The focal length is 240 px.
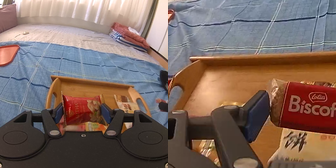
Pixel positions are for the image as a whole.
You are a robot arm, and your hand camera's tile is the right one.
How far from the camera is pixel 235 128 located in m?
0.09

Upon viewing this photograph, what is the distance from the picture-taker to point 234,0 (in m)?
0.72

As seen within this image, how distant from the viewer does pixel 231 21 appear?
1.991ft

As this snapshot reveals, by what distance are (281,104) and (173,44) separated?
53.8 centimetres

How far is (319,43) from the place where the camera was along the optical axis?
0.44 m

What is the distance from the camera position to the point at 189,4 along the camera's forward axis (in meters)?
0.79

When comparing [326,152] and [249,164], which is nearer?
[249,164]

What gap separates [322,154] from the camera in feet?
0.80

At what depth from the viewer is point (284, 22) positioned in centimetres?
53.8

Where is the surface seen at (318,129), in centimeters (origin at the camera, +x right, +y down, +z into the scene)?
(3.2, 2.4, 11.7)

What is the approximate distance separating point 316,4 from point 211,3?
1.216 feet

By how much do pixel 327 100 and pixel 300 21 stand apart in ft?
1.42

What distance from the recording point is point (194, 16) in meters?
0.71

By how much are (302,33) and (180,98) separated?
0.27 meters

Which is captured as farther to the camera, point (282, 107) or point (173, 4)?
point (173, 4)

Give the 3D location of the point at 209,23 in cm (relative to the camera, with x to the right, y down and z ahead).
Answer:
(-11.9, -16.0, 64.2)

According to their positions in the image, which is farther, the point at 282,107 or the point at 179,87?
the point at 179,87
